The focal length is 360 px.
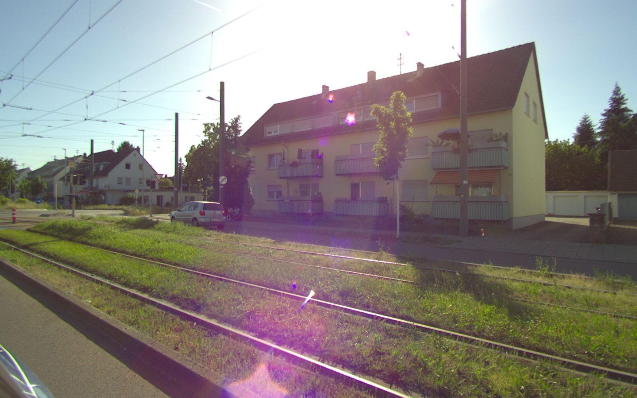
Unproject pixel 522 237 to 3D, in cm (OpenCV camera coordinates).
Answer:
(880, 162, 1601)

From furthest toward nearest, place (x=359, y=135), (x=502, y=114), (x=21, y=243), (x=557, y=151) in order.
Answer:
(x=557, y=151), (x=359, y=135), (x=502, y=114), (x=21, y=243)

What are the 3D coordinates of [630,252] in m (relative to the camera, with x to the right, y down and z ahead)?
(9.23, 1.55, 11.06)

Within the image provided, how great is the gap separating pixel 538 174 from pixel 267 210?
21392mm

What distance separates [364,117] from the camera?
26762 millimetres

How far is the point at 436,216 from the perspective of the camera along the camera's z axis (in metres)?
21.5

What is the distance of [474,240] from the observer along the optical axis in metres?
14.7

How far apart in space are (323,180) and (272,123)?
25.6ft

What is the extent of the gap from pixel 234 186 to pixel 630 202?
29.5 metres

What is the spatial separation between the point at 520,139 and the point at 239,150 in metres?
20.7

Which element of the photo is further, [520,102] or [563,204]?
[563,204]

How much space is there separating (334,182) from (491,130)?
1140cm

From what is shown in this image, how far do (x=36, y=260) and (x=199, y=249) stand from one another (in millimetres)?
3867

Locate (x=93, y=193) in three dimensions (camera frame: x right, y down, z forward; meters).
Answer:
(-41.81, -0.92, 66.56)

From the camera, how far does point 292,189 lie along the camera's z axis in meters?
30.8

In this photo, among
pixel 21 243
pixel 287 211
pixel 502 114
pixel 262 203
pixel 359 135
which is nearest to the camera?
pixel 21 243

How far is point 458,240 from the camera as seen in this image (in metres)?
14.7

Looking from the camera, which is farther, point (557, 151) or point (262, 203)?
point (557, 151)

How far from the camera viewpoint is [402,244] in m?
14.0

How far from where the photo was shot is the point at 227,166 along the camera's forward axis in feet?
100

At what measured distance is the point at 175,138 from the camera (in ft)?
119

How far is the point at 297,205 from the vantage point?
2856 cm

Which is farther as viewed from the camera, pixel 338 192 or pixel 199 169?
pixel 199 169
